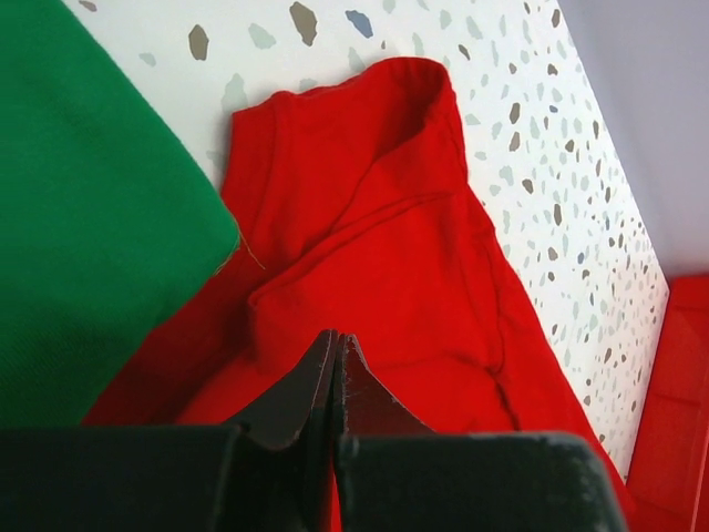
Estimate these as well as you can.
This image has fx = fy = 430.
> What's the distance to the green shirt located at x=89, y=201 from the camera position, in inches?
Roughly 4.1 in
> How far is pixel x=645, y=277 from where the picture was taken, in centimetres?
Roughly 59.3 cm
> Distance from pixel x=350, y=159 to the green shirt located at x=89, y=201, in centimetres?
Roughly 13.9 cm
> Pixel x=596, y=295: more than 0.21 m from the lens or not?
Yep
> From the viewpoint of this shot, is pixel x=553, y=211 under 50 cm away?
Yep
